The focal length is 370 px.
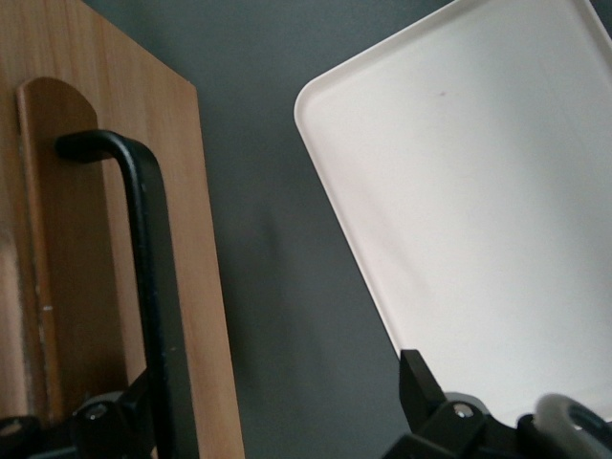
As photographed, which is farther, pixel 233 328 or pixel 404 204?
pixel 233 328

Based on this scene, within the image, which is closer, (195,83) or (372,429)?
(372,429)

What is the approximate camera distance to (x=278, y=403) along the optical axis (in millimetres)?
386

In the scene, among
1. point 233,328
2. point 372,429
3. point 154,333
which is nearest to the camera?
point 154,333

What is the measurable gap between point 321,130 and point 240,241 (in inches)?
5.67

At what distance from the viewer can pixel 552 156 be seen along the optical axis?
32.0 cm

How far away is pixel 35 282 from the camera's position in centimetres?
11.8

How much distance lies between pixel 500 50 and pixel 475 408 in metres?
0.339

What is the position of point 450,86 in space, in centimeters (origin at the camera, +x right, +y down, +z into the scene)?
(13.1, -13.3, 34.1)

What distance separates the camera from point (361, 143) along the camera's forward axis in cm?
36.1

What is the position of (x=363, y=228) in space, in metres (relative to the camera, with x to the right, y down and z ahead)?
(0.052, -0.002, 0.361)

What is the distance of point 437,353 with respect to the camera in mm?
344

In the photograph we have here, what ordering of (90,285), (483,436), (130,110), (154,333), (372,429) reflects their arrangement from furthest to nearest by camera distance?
1. (372,429)
2. (130,110)
3. (90,285)
4. (154,333)
5. (483,436)

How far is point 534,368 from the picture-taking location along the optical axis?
0.324 m

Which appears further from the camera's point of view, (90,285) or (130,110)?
(130,110)

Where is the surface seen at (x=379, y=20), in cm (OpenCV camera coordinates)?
(6.7, -20.6, 35.9)

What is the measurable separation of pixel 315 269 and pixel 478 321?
0.160 m

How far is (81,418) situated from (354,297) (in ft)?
0.946

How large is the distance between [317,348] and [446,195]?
196mm

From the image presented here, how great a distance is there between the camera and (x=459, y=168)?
339 millimetres

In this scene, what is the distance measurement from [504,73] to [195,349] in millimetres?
340

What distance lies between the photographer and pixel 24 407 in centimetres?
11.0

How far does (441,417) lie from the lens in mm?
93
